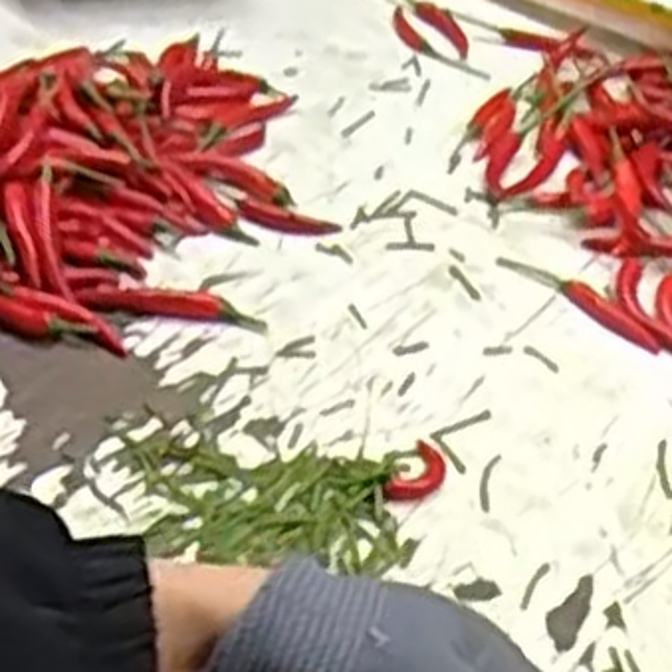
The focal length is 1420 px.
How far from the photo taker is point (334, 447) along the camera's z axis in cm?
62.5

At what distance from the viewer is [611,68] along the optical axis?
34.48 inches

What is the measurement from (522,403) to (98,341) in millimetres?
198

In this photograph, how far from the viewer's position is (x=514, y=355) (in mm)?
684

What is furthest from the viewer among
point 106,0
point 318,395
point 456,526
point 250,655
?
point 106,0

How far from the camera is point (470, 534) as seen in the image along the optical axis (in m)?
0.591

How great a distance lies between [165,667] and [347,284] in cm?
37.4

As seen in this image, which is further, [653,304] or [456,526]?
[653,304]

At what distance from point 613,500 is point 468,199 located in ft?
0.752

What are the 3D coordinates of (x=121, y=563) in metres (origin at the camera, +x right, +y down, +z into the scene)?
(-0.056, 0.060, 0.375)

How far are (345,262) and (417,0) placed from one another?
28.8 cm

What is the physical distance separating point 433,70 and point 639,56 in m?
0.126

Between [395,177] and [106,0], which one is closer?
[395,177]

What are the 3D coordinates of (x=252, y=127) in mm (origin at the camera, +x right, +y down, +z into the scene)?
(-46, -116, 813)

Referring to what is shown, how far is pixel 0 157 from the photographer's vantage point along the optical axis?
0.721 metres

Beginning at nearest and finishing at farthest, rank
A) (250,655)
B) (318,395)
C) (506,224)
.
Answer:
(250,655) < (318,395) < (506,224)

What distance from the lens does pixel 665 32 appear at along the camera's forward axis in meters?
0.879

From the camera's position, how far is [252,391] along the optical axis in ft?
2.137

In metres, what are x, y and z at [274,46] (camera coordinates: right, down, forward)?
(-0.036, -0.174, 0.875)

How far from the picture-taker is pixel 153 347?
67.0cm

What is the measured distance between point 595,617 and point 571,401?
0.427 feet

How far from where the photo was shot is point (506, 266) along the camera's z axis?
2.431 ft
